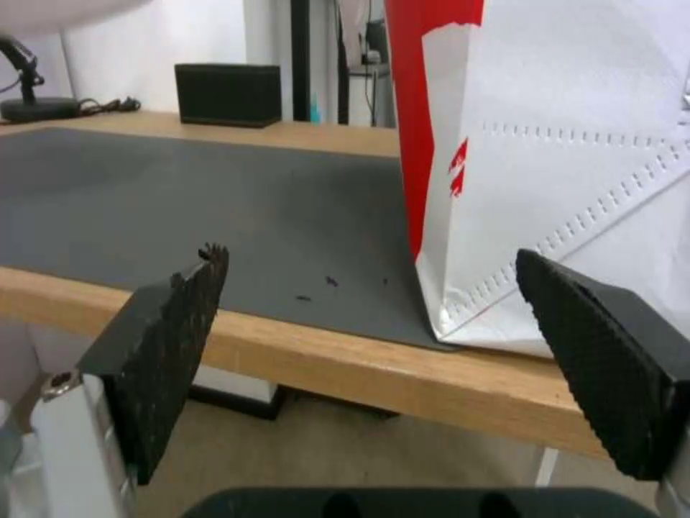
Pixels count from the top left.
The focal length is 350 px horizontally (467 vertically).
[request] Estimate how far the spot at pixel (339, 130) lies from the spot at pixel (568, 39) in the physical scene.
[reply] About 24.1 in.
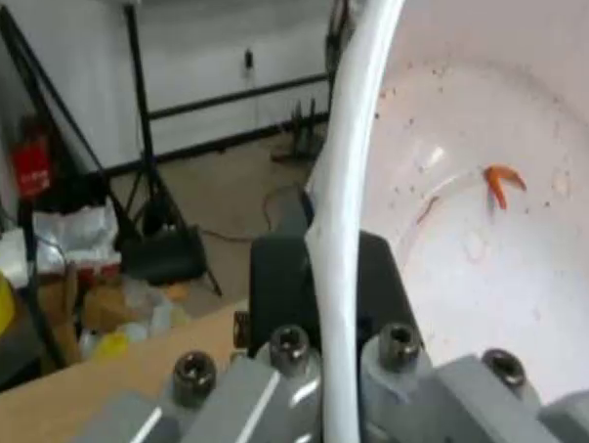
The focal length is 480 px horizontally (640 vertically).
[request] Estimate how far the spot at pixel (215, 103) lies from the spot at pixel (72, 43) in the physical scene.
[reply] About 30.8 in.
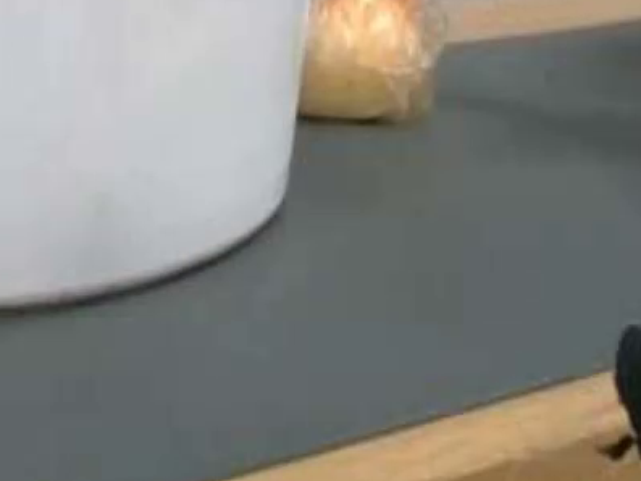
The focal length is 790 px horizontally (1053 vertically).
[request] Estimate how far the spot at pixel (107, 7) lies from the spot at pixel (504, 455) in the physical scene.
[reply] About 5.7 in.
